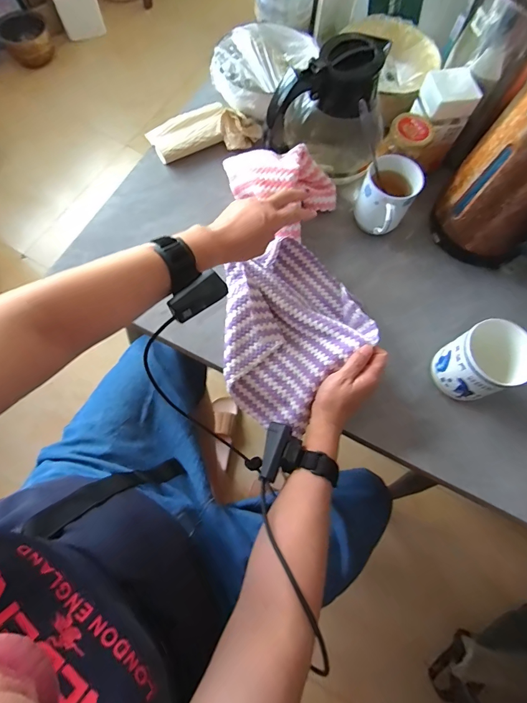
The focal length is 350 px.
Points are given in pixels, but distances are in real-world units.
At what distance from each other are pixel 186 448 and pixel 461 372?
0.418 metres

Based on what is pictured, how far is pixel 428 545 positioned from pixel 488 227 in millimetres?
989

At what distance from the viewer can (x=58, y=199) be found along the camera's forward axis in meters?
1.356

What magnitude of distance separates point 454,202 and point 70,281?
0.527 m

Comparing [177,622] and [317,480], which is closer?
[177,622]

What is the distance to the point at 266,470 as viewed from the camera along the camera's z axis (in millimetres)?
413

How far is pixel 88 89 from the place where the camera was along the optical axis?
1.475m

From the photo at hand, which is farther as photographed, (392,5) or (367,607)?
(367,607)

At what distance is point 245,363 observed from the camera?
1.627 ft

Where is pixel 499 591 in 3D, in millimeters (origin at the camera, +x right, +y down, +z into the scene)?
(609, 622, 903)

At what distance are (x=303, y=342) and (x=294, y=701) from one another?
368mm

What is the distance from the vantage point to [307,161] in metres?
0.546

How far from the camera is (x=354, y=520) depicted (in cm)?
53.3

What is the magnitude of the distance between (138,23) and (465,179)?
177.0 centimetres

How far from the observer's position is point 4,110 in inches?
54.77

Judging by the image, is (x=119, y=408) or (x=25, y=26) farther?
(x=25, y=26)

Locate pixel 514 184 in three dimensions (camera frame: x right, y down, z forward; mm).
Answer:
(320, -212, 460)

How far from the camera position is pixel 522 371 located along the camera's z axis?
1.353ft

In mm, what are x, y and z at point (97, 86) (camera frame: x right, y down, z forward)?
(-683, -1084, 1482)

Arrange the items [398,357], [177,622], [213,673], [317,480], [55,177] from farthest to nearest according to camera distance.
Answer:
1. [55,177]
2. [398,357]
3. [317,480]
4. [177,622]
5. [213,673]

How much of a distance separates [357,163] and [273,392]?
1.304ft

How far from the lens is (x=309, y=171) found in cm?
55.3

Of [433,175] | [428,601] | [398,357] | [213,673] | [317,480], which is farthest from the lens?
[428,601]
